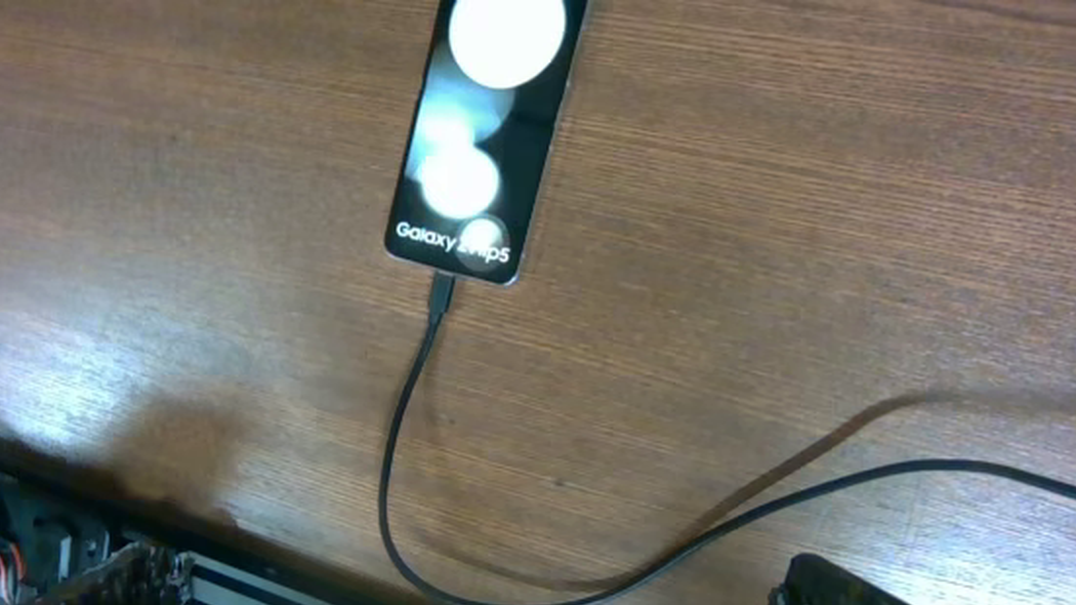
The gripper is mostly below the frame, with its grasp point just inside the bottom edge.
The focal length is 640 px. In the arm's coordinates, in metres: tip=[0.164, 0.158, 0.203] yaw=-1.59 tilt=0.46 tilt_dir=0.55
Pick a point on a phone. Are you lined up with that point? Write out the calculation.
Phone: at (502, 40)
Where the gripper would land: (601, 404)
Error right in the picture ≈ -0.047 m
Error up in the picture ≈ 0.171 m
Picture right, in the arm's axes = (cos(yaw), sin(yaw)) = (cos(-1.59), sin(-1.59)) = (-0.019, -1.000)
Picture up, in the arm's axes = (-sin(yaw), cos(yaw)) = (1.000, -0.019)
Move = error right · picture right + error up · picture up = -0.047 · (-0.019, -1.000) + 0.171 · (1.000, -0.019) = (0.172, 0.044) m
Goal = tip + move = (0.164, 0.158) + (0.172, 0.044) = (0.336, 0.202) m
Length of the move = √(0.172² + 0.044²) = 0.178 m
Lined up (within 0.02 m)? 0.178 ≥ 0.02, so no
